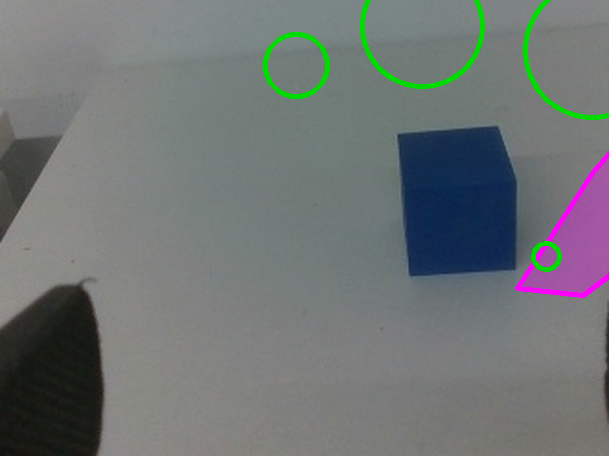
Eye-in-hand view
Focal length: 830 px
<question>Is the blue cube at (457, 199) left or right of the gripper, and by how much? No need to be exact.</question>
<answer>right by 55 millimetres</answer>
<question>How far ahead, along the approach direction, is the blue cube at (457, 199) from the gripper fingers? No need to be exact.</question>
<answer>234 millimetres</answer>
